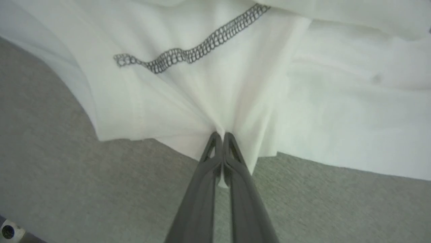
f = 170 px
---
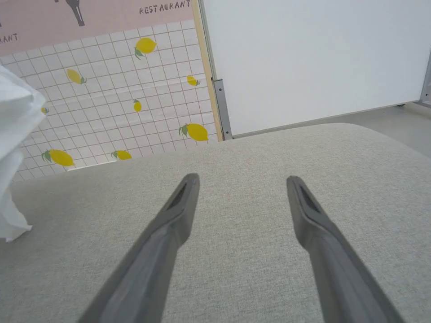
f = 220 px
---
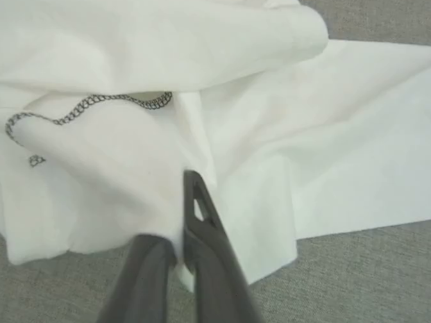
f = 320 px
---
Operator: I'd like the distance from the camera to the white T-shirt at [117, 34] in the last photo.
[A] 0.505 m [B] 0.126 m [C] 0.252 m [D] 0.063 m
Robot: [B] 0.126 m
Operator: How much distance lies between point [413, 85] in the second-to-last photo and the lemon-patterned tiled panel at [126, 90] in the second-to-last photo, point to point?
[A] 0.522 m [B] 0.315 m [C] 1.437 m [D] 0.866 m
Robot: [C] 1.437 m
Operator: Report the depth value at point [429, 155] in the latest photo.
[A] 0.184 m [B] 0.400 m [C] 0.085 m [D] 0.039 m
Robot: [A] 0.184 m
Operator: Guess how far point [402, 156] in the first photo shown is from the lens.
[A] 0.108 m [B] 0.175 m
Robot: [A] 0.108 m
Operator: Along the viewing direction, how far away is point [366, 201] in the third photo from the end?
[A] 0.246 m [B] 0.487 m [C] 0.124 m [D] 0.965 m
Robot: [C] 0.124 m
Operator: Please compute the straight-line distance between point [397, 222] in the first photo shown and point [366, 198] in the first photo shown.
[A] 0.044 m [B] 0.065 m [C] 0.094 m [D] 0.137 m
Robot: [A] 0.044 m
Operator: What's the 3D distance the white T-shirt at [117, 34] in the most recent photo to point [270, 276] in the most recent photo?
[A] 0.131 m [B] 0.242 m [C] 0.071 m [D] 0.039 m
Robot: [A] 0.131 m
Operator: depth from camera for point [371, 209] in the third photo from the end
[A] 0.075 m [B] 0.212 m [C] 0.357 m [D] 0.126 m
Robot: [D] 0.126 m
